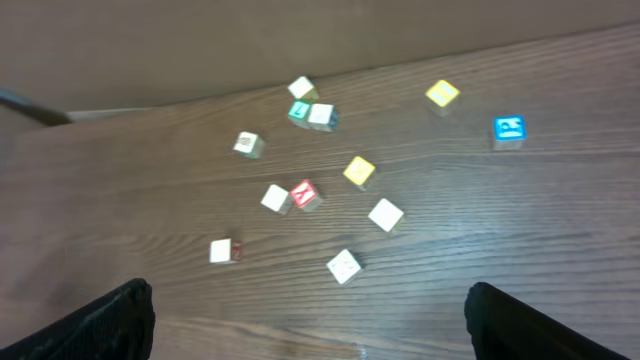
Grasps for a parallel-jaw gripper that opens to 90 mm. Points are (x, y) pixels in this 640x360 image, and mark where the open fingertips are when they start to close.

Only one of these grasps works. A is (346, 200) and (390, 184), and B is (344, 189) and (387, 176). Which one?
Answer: B

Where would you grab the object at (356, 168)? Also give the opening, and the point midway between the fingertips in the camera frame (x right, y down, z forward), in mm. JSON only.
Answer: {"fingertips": [[359, 154], [366, 200]], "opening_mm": 66, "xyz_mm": [62, -2, 436]}

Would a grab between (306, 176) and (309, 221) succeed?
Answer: Yes

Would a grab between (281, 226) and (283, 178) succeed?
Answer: Yes

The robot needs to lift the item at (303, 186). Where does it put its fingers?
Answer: [[270, 216], [319, 183]]

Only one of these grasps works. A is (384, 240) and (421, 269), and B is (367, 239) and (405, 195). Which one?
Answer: B

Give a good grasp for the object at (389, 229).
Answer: [[372, 206], [405, 232]]

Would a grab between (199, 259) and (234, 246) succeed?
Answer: No

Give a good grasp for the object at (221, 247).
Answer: [[226, 229], [233, 278]]

